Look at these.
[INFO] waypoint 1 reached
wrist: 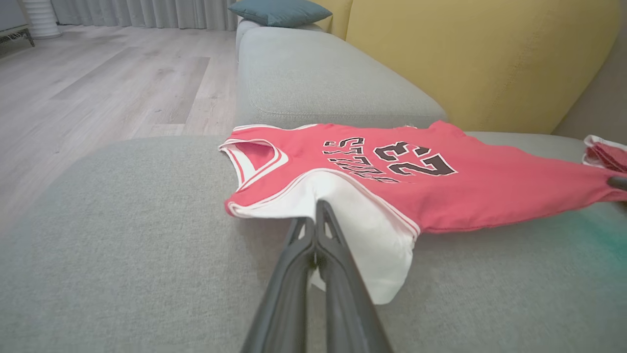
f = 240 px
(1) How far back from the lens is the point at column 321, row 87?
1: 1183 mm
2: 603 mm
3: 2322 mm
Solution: 2
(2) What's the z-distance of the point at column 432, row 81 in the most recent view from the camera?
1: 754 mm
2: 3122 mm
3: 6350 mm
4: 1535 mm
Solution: 1
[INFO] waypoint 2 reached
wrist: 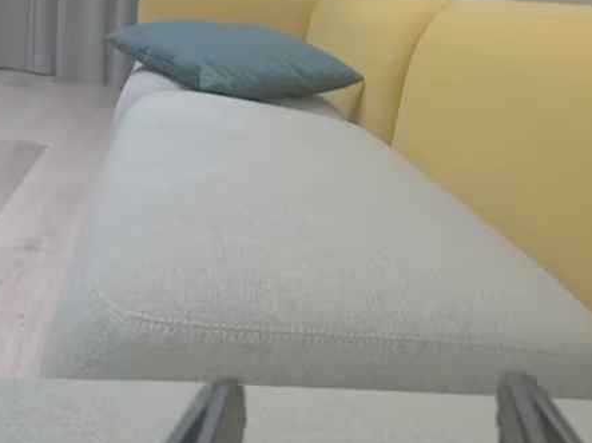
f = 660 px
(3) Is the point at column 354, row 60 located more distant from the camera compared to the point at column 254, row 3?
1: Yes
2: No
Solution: 2
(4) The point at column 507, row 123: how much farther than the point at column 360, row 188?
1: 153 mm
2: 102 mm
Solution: 1
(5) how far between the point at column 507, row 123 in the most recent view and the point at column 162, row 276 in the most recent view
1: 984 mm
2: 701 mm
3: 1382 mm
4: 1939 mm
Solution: 2
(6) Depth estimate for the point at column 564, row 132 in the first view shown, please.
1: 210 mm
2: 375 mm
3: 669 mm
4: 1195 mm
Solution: 3
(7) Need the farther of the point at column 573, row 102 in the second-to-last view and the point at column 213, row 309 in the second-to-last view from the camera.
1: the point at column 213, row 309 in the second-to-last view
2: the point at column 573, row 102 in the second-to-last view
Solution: 2
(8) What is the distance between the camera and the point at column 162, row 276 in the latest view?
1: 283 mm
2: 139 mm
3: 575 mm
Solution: 3
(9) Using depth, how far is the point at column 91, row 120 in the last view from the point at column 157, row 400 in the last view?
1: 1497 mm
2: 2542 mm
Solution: 2
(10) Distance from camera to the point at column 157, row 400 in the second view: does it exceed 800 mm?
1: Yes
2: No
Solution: 2
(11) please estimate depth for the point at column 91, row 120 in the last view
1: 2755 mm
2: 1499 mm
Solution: 1
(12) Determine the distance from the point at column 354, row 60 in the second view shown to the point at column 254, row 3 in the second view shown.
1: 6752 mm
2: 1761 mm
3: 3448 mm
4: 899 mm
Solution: 4
